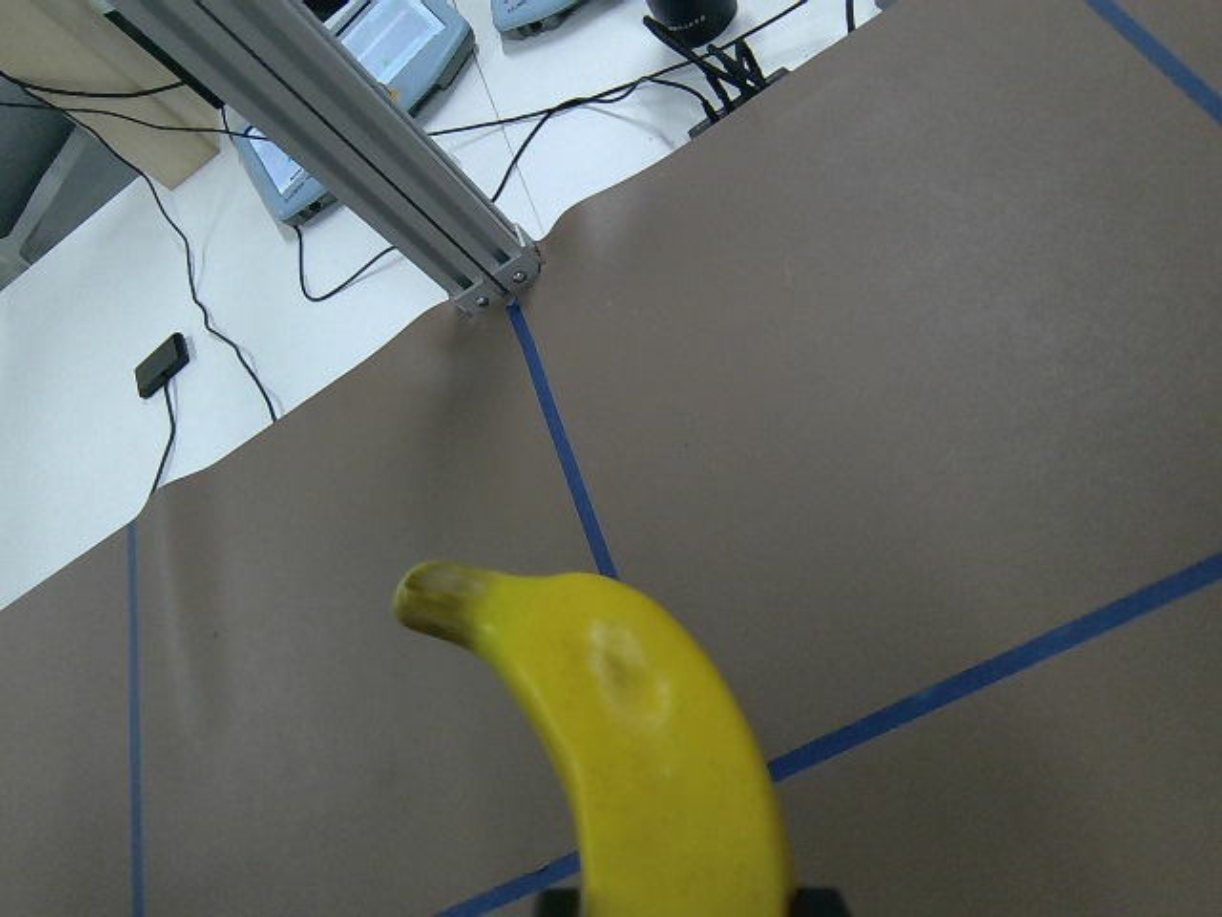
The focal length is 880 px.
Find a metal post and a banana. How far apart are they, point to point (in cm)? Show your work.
Metal post: at (264, 56), depth ≈ 45.1 cm
Banana: at (638, 721), depth ≈ 16.3 cm
Gap in the image plane ≈ 31.3 cm
Depth gap = 45.1 - 16.3 = 28.8 cm
Distance = √(gap in the image plane² + depth gap²) = √(31.3² + 28.8²) = 42.5 cm
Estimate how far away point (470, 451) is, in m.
0.60
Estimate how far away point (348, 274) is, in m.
0.92
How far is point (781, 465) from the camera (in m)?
0.48
